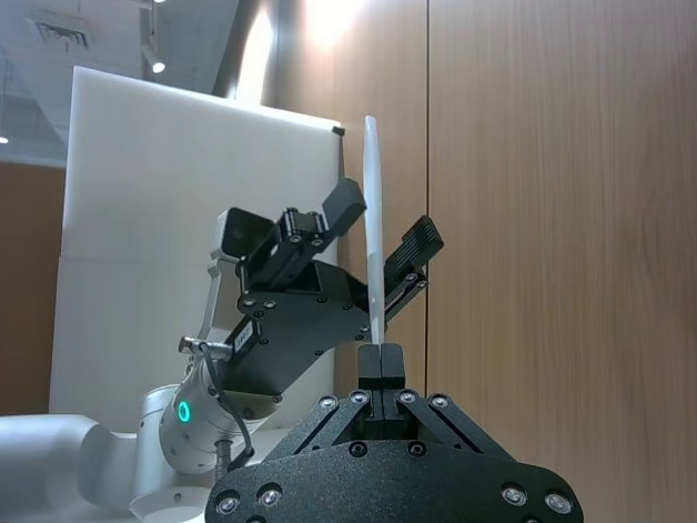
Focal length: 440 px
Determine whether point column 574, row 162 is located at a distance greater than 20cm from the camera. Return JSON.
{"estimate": true}
